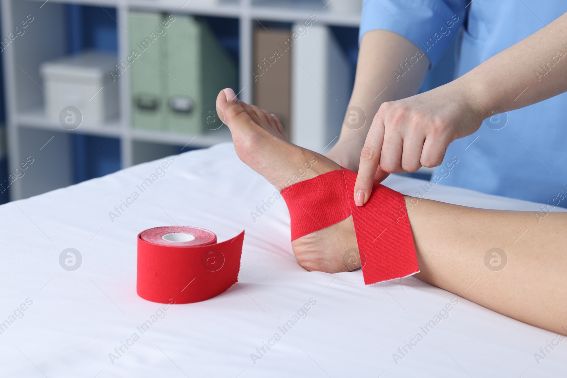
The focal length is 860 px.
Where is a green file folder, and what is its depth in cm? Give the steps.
Position in the image: (146, 69)
Edges: (144, 12), (149, 127)
Size in pixels = √((149 - 144)² + (127 - 12)²) = 115 px
True size ≈ 28.4 cm
Distance from the camera = focal length × true size / size in pixels = 860 × 28.4 / 115 = 212.4 cm
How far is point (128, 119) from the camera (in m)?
2.184
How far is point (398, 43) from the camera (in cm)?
135.0
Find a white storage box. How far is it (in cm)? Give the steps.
Position in the image: (82, 86)
Edges: (43, 80), (118, 92)
Size in pixels = √((118 - 43)² + (92 - 80)²) = 76 px
True size ≈ 19.6 cm
Distance from the camera = focal length × true size / size in pixels = 860 × 19.6 / 76 = 221.8 cm
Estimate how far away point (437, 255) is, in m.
1.024
